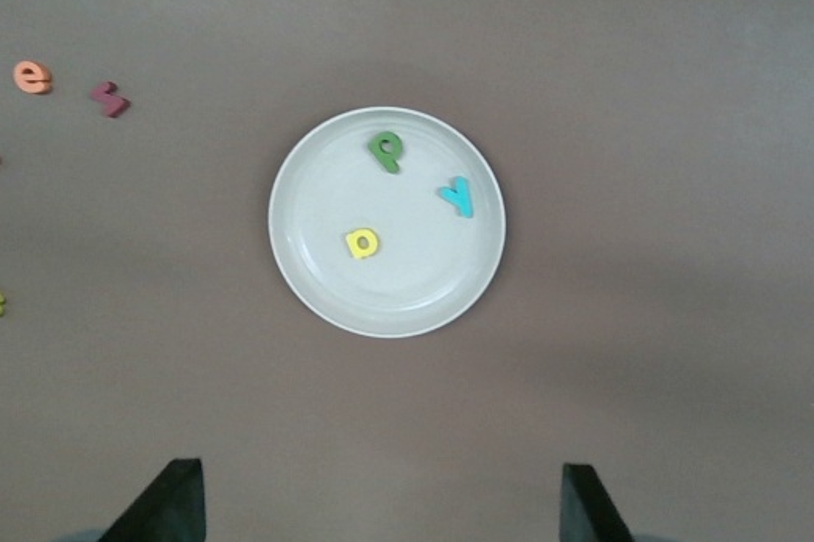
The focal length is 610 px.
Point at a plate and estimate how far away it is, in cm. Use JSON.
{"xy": [387, 206], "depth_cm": 52.9}
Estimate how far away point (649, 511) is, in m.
0.604
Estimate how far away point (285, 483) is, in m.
0.613
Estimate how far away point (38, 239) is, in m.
0.554
